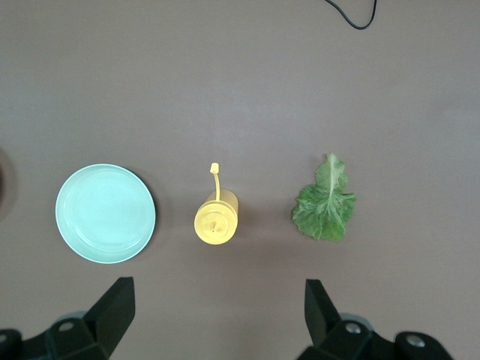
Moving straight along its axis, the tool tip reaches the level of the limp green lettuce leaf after 15.6 inches.
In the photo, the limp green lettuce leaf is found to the right of the gripper.
